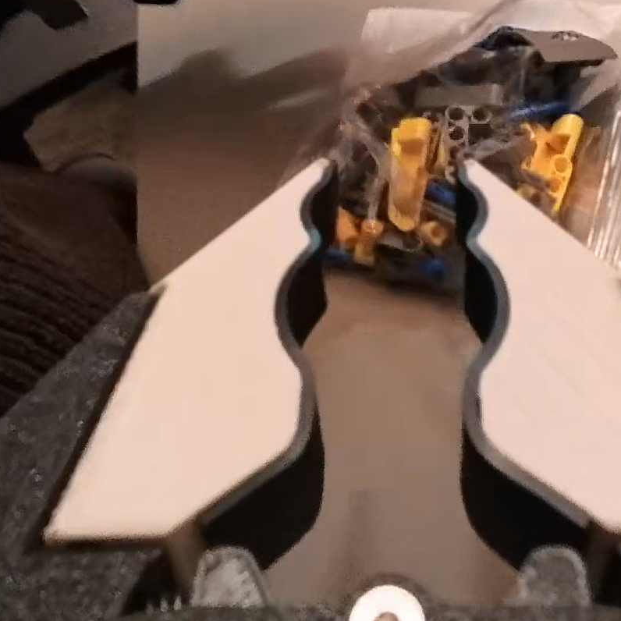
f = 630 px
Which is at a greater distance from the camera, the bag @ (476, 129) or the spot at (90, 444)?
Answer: bag @ (476, 129)
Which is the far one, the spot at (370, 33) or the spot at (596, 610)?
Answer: spot at (370, 33)
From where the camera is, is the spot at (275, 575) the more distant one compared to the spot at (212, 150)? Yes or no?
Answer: No
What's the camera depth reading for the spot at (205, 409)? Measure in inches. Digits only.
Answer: 3.2
